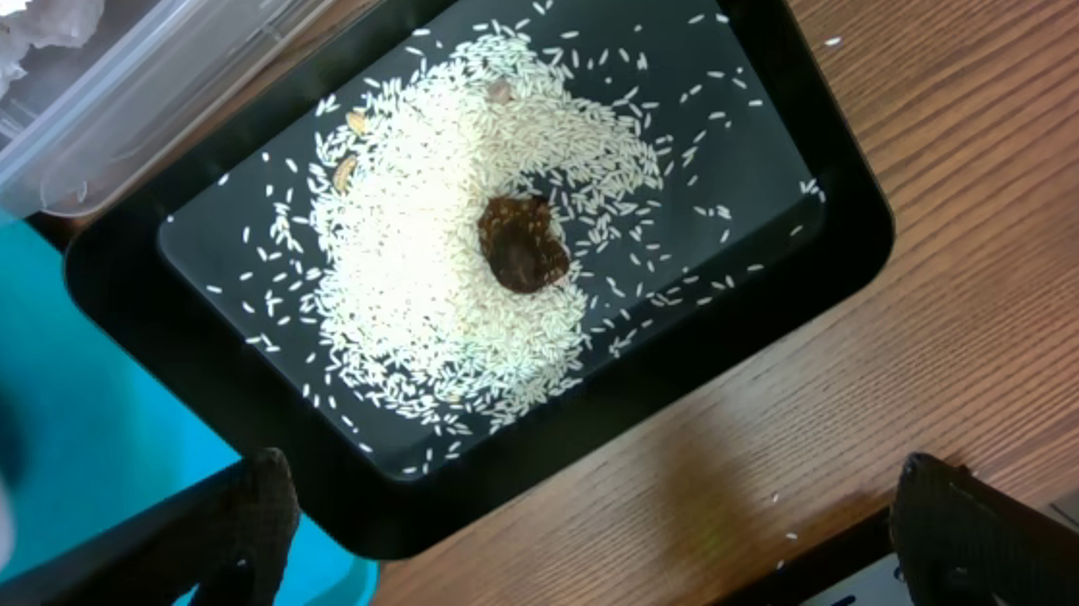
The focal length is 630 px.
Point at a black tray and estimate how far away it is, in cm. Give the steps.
Location: (143, 265)
Edge pixels: (185, 401), (795, 31)
Span in pixels = √((795 − 185)² + (401 − 31)²) = 713 px
True span ≈ 27.4 cm
Depth = focal length × true span ÷ span in pixels = 630 × 27.4 ÷ 713 = 24.2 cm
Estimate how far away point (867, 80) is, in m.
0.266
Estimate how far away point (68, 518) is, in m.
0.305
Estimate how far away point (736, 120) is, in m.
0.264
